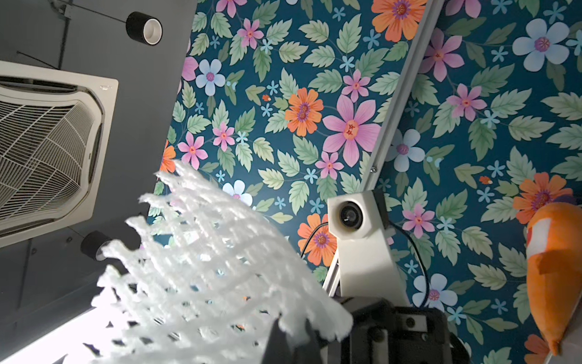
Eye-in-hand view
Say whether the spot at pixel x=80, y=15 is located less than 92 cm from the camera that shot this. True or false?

False

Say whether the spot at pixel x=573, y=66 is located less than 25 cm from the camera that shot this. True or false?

False

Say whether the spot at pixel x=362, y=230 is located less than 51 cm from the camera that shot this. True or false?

True

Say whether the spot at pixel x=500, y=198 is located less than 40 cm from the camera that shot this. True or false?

False

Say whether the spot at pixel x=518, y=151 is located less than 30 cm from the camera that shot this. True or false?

False

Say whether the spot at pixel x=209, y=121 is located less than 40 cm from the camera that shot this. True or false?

False

